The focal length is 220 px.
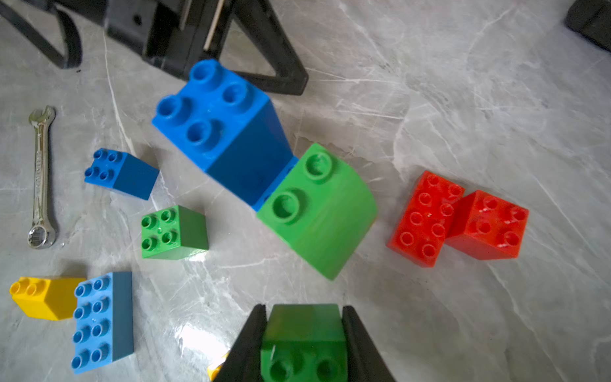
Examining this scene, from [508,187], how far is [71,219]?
41.5 cm

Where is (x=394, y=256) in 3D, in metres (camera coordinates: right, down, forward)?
(0.072, 0.049, 0.180)

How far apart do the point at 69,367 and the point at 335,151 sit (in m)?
0.289

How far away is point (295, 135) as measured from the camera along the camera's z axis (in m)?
0.225

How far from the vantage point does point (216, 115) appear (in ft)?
0.238

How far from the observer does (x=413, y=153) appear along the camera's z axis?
8.03 inches

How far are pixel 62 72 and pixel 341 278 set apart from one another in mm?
433

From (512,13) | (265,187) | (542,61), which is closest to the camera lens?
(265,187)

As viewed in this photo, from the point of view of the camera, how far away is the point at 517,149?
193 mm

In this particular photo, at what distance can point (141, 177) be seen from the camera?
0.212m

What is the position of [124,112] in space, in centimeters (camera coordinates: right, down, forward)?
(-21.5, -8.7, 26.2)

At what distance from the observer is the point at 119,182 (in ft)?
0.628

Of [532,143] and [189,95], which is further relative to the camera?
[532,143]

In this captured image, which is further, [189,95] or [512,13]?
[512,13]

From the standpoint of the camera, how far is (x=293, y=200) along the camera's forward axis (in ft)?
0.230

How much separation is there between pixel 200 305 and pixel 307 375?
0.146 meters

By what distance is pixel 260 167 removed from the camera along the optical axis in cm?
9.2

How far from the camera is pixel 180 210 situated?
0.177 metres

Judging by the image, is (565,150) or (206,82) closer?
(206,82)

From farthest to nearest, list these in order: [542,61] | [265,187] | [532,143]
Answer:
[542,61] > [532,143] > [265,187]

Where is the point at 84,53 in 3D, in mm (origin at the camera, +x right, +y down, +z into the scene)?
(-303, -175, 303)

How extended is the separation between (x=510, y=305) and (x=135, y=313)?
0.983 feet

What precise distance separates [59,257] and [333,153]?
11.27 inches
